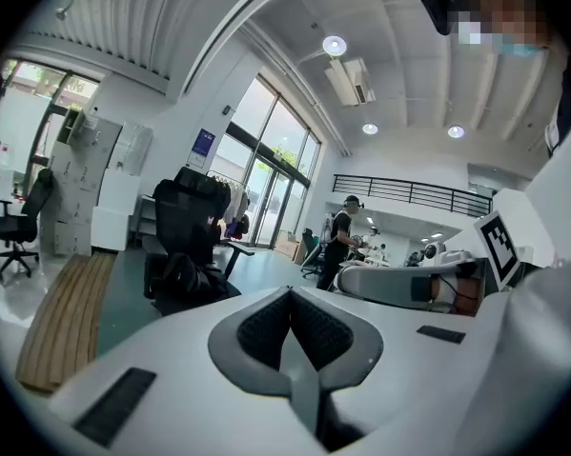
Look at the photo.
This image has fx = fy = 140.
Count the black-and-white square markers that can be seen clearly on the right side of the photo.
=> There is one black-and-white square marker.
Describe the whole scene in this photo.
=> A wide, fisheye view shows a bright, high-ceilinged workspace with tall windows, white walls and a railed upper level. Grey and black gripper jaws are in the foreground, with a black office chair and stacked pale boxes to the left. A person in dark clothes and a cap stands further back, near a pale work surface and some equipment.
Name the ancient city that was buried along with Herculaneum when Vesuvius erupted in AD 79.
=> Pompeii
how much deeper in the frame is the point at [254, 230] than the point at [186, 188]
[m] No need to be exact.
=> 3.0
Is the spot located at [183, 274] less than 1.1 m out from the lens?
=> yes
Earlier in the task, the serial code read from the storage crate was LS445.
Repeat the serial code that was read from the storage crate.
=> The serial code was LS445.
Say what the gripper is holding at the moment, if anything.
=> Nothing, it's empty.
What is the depth value of the point at [397, 211] in m? No need to be exact.
=> 4.3
